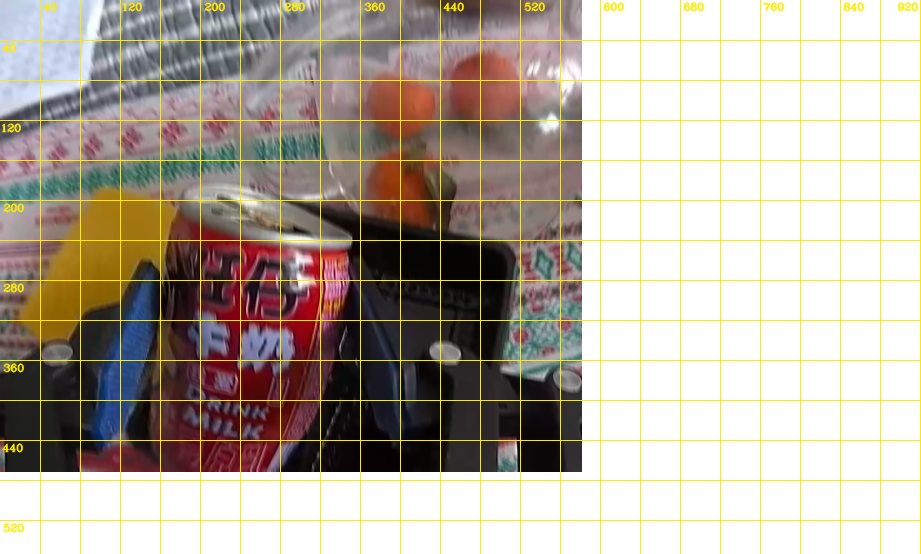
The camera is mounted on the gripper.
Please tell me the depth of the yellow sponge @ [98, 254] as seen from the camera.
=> The camera is 18.1 centimetres from the yellow sponge @ [98, 254].
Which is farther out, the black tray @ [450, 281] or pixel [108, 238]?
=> The farther one is pixel [108, 238].
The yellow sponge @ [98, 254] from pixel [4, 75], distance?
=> About 19.9 centimetres apart.
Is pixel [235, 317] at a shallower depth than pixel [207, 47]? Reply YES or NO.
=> YES
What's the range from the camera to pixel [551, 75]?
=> Maybe 12.5 centimetres.
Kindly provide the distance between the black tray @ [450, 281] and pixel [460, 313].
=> 1.4 centimetres
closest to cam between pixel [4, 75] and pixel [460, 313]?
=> Pretty sure it's pixel [460, 313].
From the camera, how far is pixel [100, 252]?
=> It's 18.1 centimetres away.
